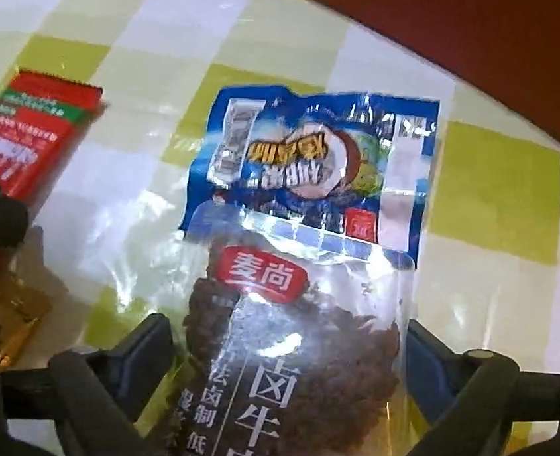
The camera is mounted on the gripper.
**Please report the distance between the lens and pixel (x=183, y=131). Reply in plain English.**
That's 20.4 centimetres.

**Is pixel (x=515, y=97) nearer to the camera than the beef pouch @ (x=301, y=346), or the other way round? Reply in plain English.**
The closer one is the beef pouch @ (x=301, y=346).

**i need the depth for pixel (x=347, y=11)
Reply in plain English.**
It's roughly 22.4 centimetres from the lens.

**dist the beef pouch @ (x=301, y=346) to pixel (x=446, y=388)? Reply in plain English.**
Approximately 4.2 centimetres.

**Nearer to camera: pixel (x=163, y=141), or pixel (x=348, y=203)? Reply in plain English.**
Pixel (x=348, y=203) sits closer.

